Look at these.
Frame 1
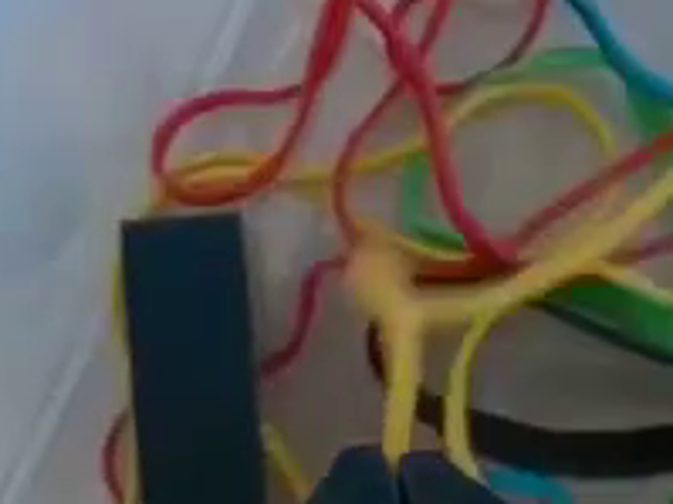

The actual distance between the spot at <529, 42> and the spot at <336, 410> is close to 6.9 centimetres.
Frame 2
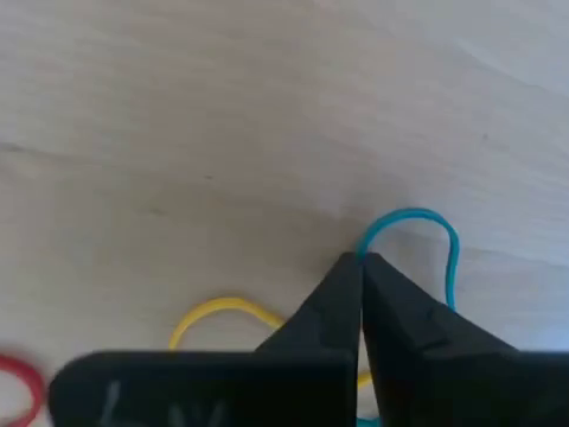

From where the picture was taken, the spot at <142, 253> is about 9.3 centimetres away.
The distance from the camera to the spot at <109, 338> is 10.1 centimetres.
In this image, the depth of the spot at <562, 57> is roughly 8.5 centimetres.
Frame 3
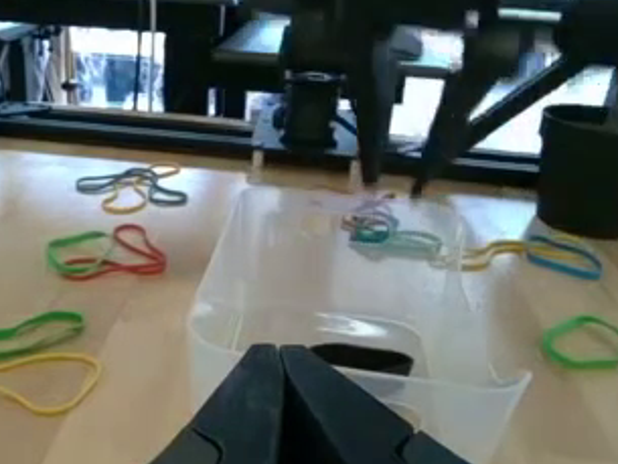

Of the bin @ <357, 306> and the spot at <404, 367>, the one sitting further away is the bin @ <357, 306>.
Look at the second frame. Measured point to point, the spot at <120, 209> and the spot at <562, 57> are 10.9 centimetres apart.
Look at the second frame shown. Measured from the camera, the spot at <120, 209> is 8.9 centimetres away.
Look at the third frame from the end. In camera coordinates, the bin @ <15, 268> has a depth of 18.7 centimetres.
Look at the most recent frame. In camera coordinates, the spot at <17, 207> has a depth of 54.7 centimetres.
